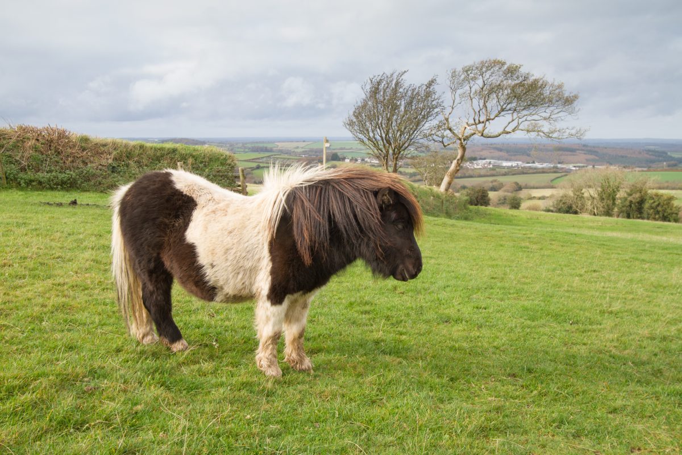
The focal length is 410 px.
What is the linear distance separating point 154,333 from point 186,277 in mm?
1005

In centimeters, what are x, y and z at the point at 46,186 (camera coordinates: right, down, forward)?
(-1215, -170, 1698)

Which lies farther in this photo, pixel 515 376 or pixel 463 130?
pixel 463 130

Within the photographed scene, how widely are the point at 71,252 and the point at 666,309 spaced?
1164 cm

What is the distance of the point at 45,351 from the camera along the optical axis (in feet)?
13.0

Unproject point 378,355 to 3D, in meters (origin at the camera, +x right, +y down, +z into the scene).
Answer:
(0.45, 1.53, 4.92)

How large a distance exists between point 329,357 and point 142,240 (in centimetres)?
242

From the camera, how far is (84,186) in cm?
1789

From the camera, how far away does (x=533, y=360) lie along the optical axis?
5262 millimetres

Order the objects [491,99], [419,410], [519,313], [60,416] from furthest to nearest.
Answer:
1. [491,99]
2. [519,313]
3. [419,410]
4. [60,416]

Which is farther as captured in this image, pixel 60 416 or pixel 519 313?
pixel 519 313

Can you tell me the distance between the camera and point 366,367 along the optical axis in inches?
179

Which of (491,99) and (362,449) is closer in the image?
(362,449)

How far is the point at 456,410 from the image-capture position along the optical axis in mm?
3754

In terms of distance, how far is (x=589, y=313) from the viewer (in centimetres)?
764

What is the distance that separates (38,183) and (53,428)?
58.3ft

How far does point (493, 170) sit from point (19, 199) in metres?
65.0

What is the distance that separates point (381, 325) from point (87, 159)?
17.6 m

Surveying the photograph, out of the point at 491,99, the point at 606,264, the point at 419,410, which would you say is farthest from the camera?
the point at 491,99

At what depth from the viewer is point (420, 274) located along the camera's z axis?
9.48 meters

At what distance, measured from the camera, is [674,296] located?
9359mm

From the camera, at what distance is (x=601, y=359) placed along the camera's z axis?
554 cm

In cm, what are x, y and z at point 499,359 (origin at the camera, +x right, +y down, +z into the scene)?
(200, 167, 519)
